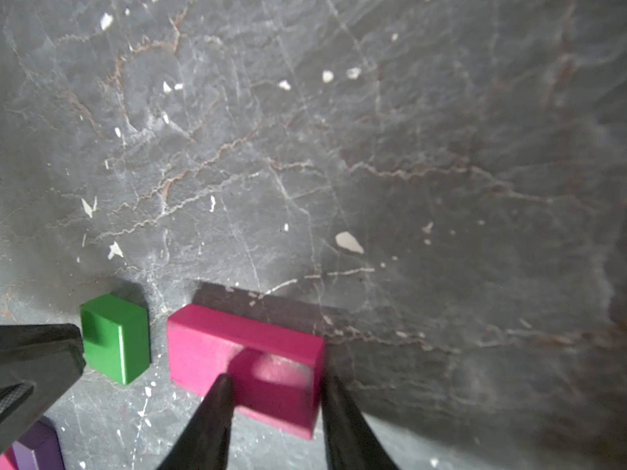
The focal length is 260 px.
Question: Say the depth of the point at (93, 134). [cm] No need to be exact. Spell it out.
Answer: eleven centimetres

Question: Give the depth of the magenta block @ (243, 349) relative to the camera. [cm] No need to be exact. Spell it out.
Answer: nine centimetres

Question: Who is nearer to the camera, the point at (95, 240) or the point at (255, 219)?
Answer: the point at (255, 219)

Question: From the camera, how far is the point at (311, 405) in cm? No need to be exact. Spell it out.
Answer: eight centimetres

